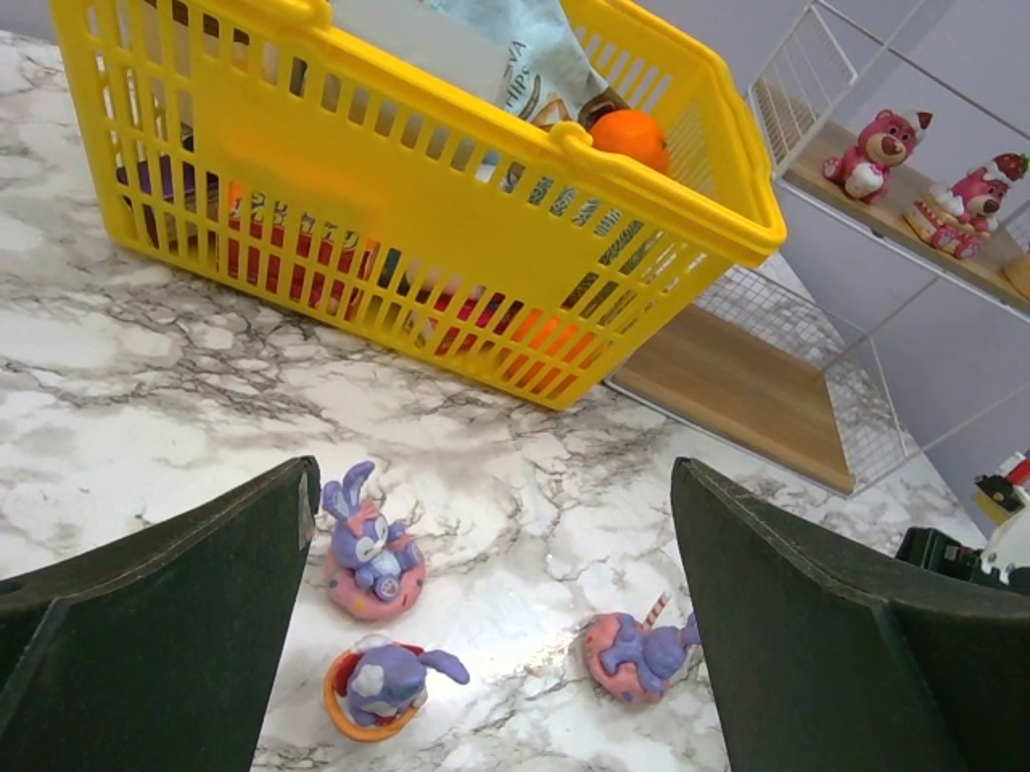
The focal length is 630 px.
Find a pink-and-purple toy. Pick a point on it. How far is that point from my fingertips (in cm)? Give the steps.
Where the fingertips would meet: pixel (492, 473), depth ≈ 14.9 cm
Pink-and-purple toy: pixel (374, 562), depth ≈ 37.1 cm
Forward = object depth − fingertip depth = 37.1 − 14.9 = 22.2 cm
Right of the fingertips ≈ -7.9 cm
Down from the fingertips ≈ 8.1 cm
Total distance = √(forward² + right² + down²) = √(22.2² + (-7.9)² + 8.1²) = 24.9 cm
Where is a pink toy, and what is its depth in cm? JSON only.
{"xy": [889, 140], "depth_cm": 43.4}
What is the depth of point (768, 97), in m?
0.546
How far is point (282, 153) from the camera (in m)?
0.373
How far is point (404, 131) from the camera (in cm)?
35.2
